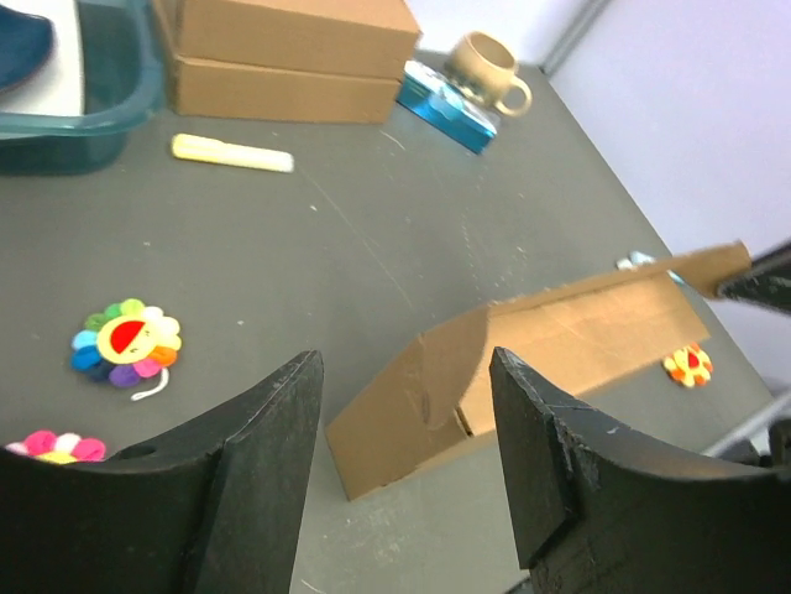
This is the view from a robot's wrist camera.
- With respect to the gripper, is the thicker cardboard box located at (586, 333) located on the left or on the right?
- right
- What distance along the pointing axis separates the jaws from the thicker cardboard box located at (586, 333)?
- 10.4 cm
